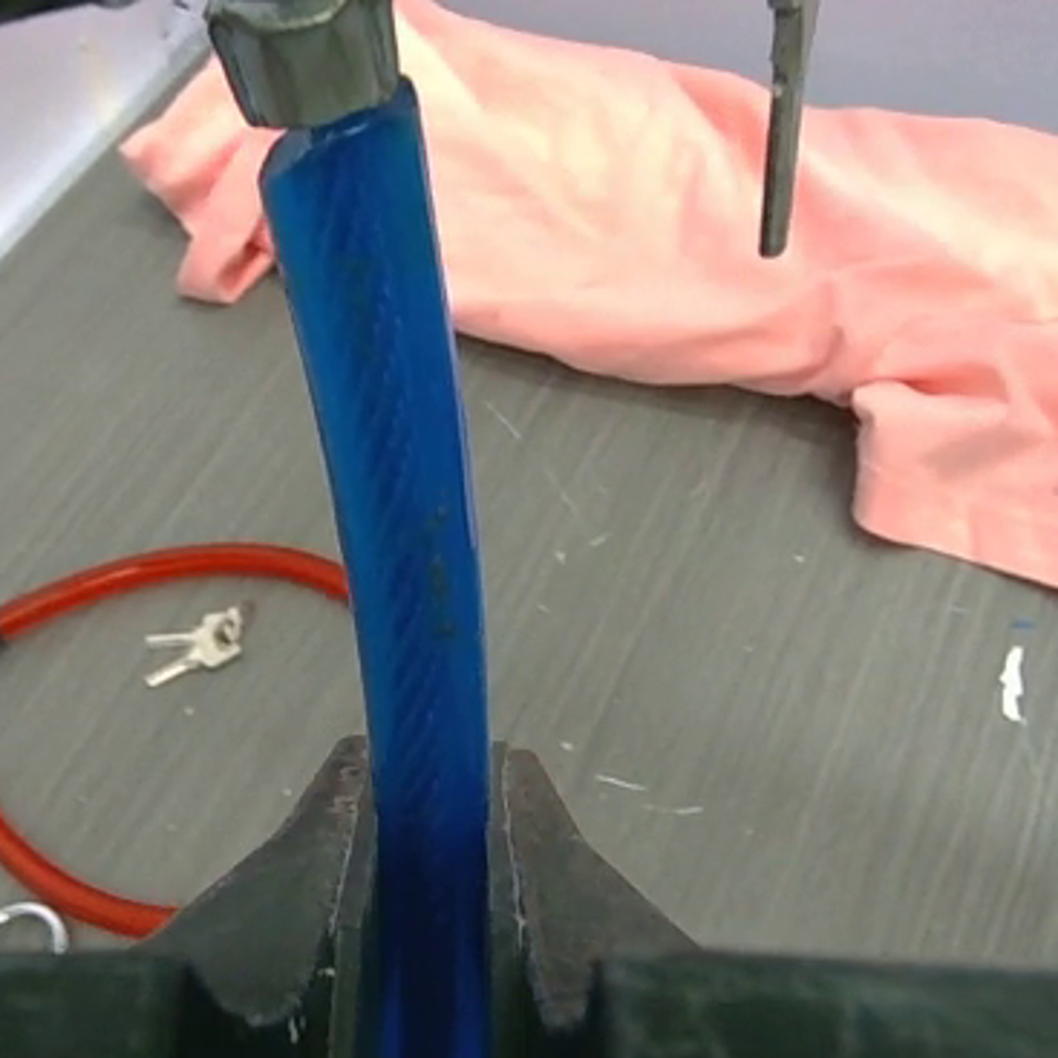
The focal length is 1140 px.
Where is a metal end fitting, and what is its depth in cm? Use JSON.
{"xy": [304, 21], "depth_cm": 7.5}
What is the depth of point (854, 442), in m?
0.484
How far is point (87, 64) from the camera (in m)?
0.677
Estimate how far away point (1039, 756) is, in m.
0.402
